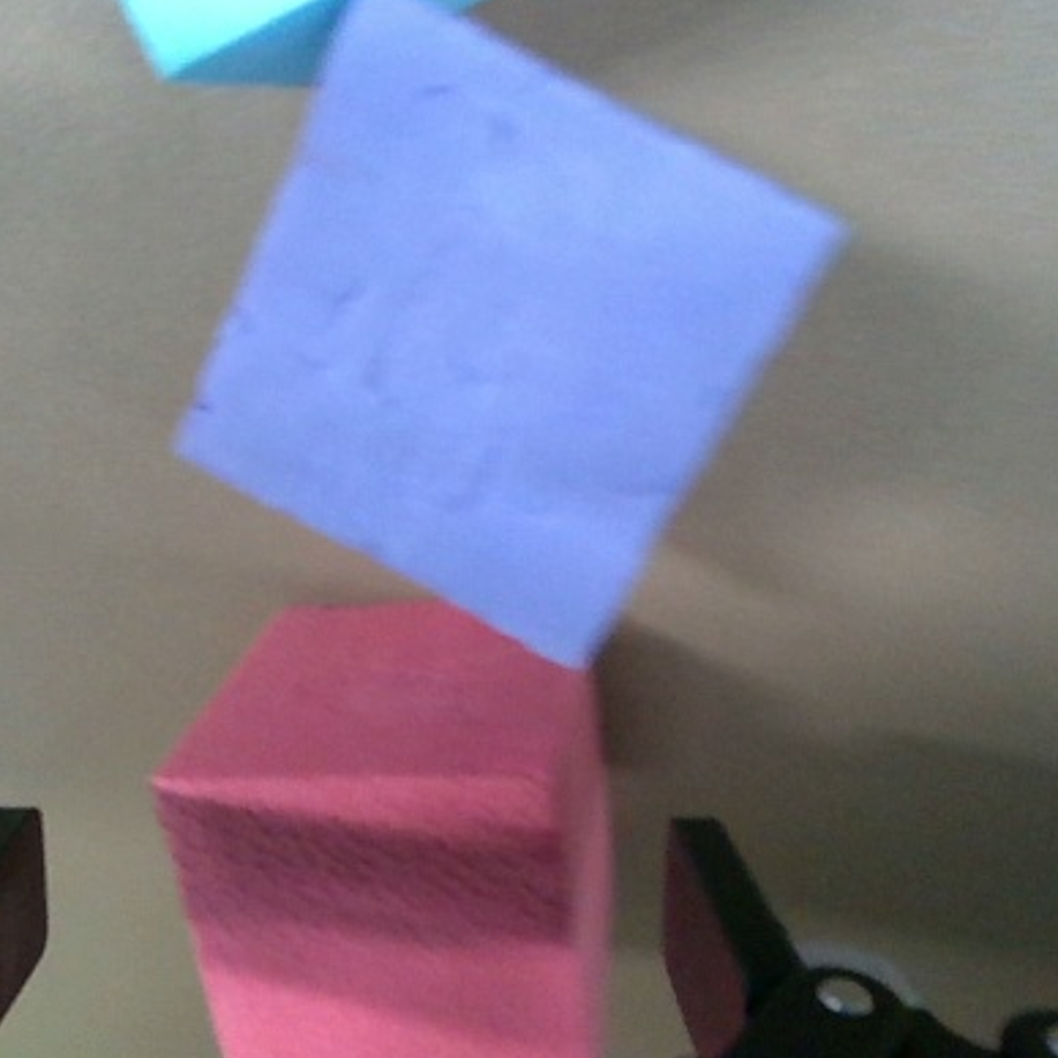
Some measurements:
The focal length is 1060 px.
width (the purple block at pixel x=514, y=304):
58 mm.
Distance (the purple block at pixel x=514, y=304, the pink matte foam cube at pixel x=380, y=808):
72 mm.
